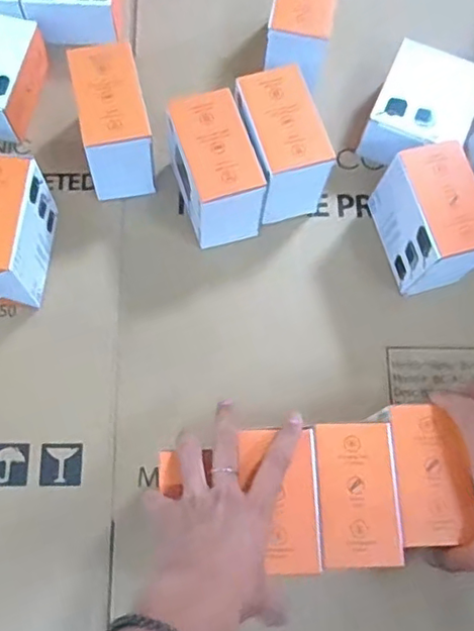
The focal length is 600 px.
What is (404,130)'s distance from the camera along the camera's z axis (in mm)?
632

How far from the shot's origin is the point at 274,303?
2.072 feet

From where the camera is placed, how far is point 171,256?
63.9 cm

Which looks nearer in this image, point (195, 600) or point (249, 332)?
point (195, 600)

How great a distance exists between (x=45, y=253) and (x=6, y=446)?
0.194 m

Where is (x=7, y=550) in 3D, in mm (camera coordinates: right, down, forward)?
(-209, 215, 532)

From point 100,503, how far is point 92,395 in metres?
0.104

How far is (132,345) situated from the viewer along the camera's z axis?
610 mm

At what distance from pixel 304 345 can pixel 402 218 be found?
0.157m

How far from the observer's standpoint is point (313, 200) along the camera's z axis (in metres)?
0.633

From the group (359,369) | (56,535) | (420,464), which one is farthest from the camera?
(359,369)

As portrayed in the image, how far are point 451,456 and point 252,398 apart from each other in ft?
0.664

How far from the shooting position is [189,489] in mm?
439

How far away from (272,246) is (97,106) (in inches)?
8.68

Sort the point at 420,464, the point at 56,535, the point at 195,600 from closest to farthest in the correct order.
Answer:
the point at 195,600
the point at 420,464
the point at 56,535

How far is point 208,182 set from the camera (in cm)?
54.8

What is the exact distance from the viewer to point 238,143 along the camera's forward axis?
56.5 centimetres

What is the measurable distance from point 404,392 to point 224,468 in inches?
9.47

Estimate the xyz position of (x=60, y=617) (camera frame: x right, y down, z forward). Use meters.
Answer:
(-0.158, 0.270, 0.522)

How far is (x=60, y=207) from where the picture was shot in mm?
638

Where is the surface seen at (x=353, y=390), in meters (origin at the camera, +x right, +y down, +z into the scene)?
(0.115, 0.074, 0.599)

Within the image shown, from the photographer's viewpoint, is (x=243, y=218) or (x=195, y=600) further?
(x=243, y=218)

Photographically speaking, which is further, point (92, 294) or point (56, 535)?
point (92, 294)
